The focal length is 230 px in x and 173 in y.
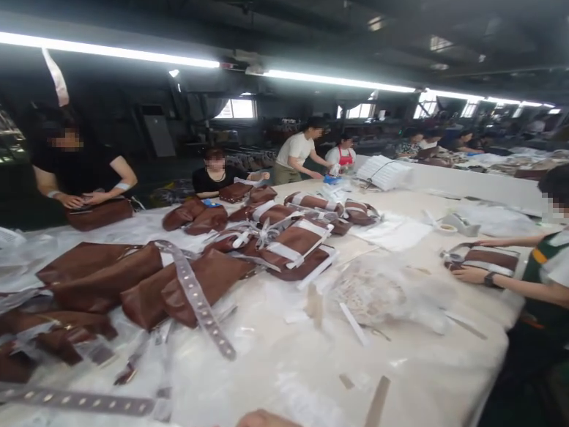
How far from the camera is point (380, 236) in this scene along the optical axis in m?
1.32

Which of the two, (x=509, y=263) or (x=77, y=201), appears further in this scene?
(x=77, y=201)

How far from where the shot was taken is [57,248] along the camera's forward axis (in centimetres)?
122.8

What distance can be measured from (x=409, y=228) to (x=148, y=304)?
4.712 feet

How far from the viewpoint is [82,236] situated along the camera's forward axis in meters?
1.25

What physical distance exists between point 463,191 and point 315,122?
155.6 cm

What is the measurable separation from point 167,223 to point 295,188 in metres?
1.31

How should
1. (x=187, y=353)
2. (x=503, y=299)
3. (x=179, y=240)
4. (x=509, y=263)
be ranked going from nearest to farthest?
(x=187, y=353)
(x=503, y=299)
(x=509, y=263)
(x=179, y=240)

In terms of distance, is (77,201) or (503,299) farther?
(77,201)

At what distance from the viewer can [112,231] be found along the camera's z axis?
134.1cm

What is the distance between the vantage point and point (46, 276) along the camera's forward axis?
0.87 meters

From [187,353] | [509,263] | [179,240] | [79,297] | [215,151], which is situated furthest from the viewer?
[215,151]

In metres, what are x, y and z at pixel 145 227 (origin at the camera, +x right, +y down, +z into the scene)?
(-0.863, 0.120, 1.458)

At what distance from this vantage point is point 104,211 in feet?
4.92

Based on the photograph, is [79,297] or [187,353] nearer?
[187,353]

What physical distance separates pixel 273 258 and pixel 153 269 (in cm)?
47.5

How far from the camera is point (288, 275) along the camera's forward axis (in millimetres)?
947

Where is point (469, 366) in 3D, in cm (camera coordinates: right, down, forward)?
(50.8, 55.9, 61.1)

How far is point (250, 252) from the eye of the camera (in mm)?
979

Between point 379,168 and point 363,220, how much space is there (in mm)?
897

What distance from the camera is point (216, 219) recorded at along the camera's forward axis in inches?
53.66

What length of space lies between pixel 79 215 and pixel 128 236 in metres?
0.44

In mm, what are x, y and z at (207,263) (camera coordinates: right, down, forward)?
(-276, 242, 841)
